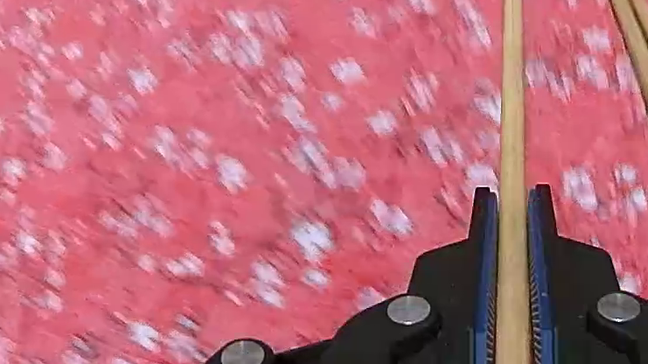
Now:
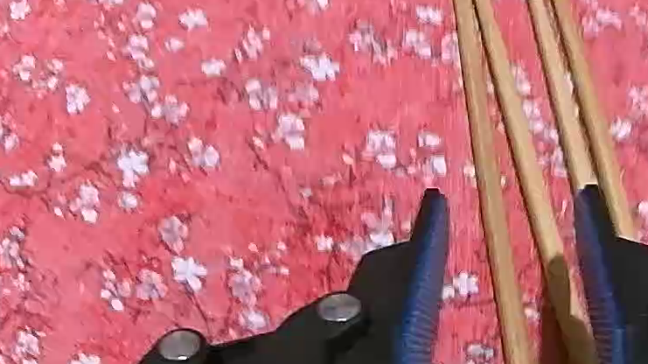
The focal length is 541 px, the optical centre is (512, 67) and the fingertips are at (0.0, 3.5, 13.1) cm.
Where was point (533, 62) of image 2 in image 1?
out of view
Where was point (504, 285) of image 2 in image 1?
out of view
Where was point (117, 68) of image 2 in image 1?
[272, 134]
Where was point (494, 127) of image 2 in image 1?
out of view
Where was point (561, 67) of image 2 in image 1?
out of view
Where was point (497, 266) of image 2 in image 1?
out of view
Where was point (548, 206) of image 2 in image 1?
out of view
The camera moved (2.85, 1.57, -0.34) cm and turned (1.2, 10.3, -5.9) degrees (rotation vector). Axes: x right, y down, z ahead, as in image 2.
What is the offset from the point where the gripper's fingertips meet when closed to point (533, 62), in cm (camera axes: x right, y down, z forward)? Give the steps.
Same point in image 1: out of view, so can't triangulate
Depth ≈ 20.8 cm
Right of the camera = (x - centre x) * depth / focal length = (533 - 512) * 20.8 / 541 = 0.8 cm
Down from the camera = (y - centre y) * depth / focal length = (62 - 67) * 20.8 / 541 = -0.2 cm
From the fingertips = (right, down, depth) - fingertips = (0.8, -0.2, 20.8) - (0.0, 3.5, 13.1) = (0.8, -3.7, 7.7) cm
Between the fingers? no
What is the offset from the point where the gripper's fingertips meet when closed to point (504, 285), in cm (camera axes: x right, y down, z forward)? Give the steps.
Same point in image 1: out of view, so can't triangulate
Depth ≈ 14.2 cm
Right of the camera ≈ -0.2 cm
Down from the camera ≈ 6.1 cm
From the fingertips = (right, down, depth) - fingertips = (-0.2, 6.1, 14.2) - (0.0, 3.5, 13.1) = (-0.2, 2.6, 1.1) cm
Between the fingers? no
